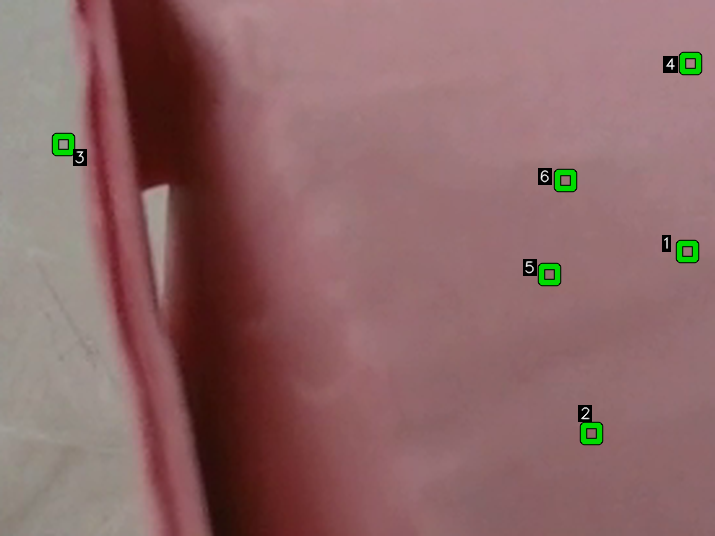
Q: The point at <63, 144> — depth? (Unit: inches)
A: 5.5 inches
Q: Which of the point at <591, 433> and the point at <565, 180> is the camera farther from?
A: The point at <565, 180>
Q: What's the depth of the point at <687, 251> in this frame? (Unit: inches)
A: 5.4 inches
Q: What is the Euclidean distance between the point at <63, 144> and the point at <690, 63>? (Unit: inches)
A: 3.6 inches
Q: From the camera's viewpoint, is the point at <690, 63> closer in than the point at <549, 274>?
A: No
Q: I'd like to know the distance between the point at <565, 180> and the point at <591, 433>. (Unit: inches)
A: 1.5 inches
